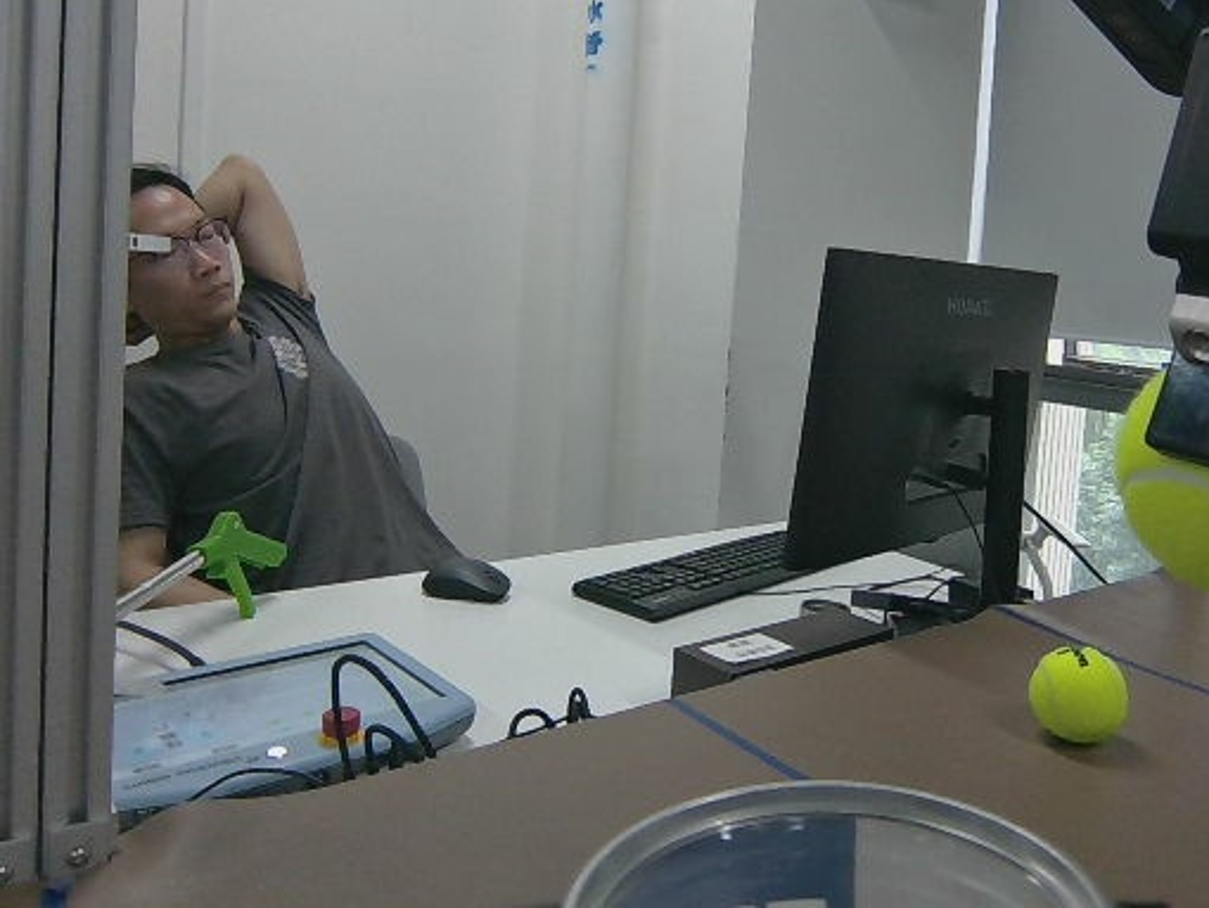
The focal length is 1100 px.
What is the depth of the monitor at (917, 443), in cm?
120.7
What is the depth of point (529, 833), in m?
0.62
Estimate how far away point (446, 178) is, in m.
2.68
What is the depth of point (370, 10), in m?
2.51
